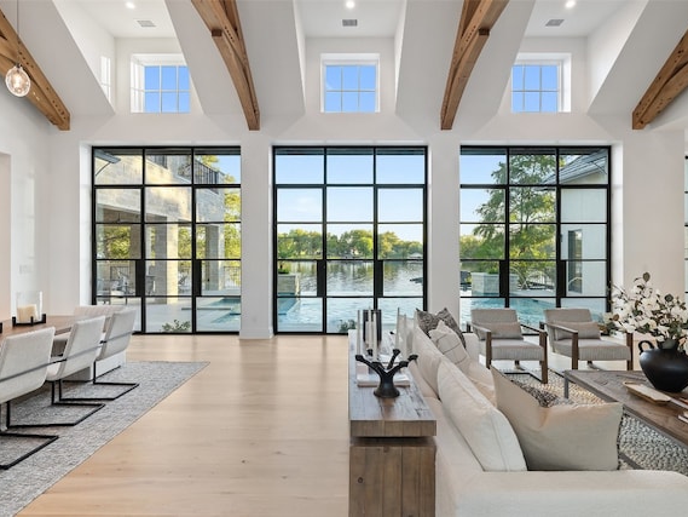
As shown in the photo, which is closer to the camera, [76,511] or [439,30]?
[76,511]

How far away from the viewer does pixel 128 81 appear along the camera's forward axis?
7.52 meters

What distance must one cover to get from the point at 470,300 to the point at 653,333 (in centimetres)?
436

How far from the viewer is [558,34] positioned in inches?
284

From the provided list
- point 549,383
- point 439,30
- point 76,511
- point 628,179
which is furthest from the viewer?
point 628,179

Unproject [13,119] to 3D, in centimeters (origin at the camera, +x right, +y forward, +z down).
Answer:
(-502, 665, -212)

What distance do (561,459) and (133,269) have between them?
24.9 ft

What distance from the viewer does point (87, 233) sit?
7.61 metres

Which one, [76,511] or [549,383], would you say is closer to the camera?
[76,511]

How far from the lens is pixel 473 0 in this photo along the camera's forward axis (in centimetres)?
549

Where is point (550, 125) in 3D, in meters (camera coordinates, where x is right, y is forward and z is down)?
(3.45, 7.24, -2.22)

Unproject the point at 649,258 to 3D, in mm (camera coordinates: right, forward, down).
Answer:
(5049, 7162, 0)

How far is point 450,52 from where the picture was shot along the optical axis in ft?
20.6

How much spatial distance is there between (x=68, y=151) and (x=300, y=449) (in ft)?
22.4

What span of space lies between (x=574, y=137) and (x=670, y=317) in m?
4.89

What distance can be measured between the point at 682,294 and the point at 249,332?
7138 millimetres

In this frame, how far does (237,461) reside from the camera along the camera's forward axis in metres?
3.03

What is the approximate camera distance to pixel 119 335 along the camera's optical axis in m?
4.67

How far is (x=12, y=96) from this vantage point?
6643 millimetres

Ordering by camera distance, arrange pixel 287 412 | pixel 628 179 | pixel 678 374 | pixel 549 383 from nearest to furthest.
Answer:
1. pixel 678 374
2. pixel 287 412
3. pixel 549 383
4. pixel 628 179

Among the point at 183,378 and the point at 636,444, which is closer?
the point at 636,444

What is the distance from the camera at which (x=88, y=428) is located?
142 inches

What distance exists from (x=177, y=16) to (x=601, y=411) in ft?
21.5
